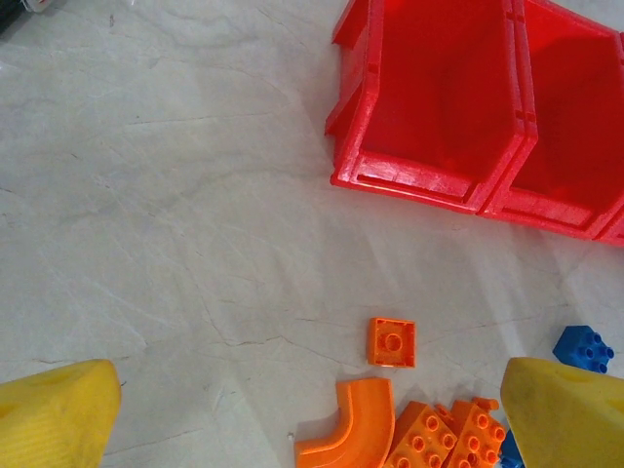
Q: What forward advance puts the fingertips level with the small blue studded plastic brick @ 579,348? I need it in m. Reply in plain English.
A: The forward distance from the fingertips along the gripper's pointing direction to the small blue studded plastic brick @ 579,348 is 0.166 m.
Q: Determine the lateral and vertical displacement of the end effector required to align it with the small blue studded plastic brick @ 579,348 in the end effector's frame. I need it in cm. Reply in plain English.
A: To center the small blue studded plastic brick @ 579,348 on the tool axis, the gripper moves 22.0 cm to the right and 14.4 cm down.
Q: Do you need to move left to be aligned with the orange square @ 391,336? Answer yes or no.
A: no
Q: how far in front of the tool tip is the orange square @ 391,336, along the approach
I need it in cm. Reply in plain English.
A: For the fingertips to be even with the orange square @ 391,336, the arm must advance 14.1 cm.
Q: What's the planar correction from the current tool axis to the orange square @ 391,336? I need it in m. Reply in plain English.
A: The in-plane displacement from the gripper axis to the orange square @ 391,336 amounts to 0.059 m to the right and 0.109 m down.
